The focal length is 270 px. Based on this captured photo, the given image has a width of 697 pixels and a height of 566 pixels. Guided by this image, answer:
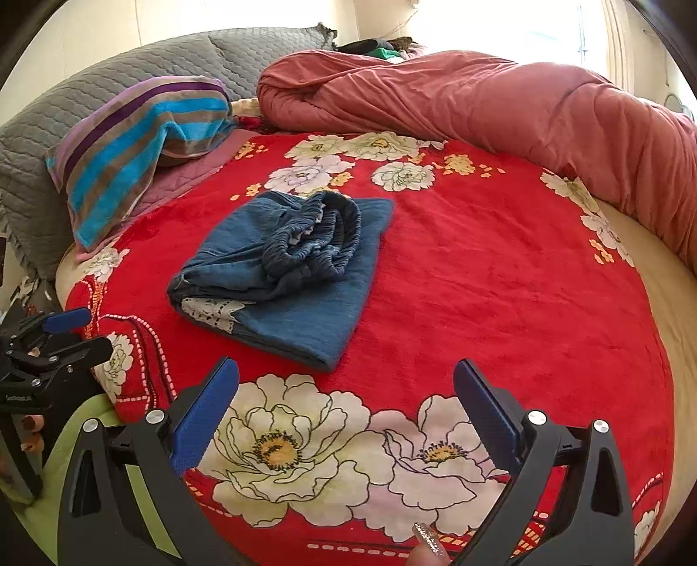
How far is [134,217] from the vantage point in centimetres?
49.4

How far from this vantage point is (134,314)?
0.26 meters

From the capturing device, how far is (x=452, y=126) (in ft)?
1.55

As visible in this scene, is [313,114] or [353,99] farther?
[313,114]

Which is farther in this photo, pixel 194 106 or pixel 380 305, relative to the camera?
pixel 194 106

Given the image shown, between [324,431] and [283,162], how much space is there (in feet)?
1.75

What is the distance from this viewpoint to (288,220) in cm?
26.4

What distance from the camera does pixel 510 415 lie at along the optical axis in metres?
0.07

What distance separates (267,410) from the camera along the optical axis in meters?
0.17

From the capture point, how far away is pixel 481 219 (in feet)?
1.04

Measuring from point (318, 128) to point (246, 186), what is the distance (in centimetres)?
35.0

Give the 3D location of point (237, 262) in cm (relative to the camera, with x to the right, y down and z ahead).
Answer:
(-9.5, -2.1, 22.0)

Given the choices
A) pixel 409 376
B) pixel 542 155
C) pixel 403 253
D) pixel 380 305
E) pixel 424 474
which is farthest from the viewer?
pixel 542 155

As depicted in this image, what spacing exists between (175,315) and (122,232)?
1.366ft

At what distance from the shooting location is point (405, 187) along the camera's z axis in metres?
0.38

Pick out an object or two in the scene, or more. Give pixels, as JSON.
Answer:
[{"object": "grey quilted headboard", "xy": [131, 74]}]

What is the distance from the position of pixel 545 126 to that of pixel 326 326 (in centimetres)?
58.9

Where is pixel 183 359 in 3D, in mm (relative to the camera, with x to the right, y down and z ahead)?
(-150, 67, 207)
